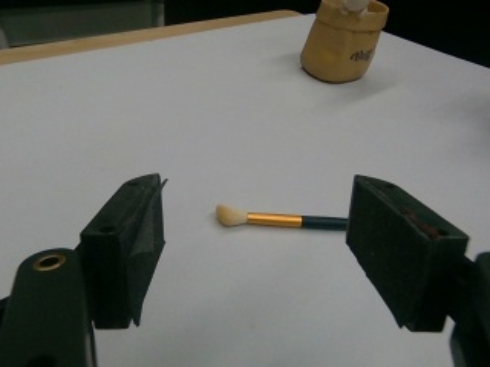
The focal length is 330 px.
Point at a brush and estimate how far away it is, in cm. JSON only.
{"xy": [233, 217], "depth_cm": 21.2}
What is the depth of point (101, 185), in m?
0.231
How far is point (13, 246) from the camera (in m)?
0.187
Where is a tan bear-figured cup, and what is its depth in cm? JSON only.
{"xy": [337, 54], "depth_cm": 36.7}
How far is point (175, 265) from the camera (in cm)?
18.9
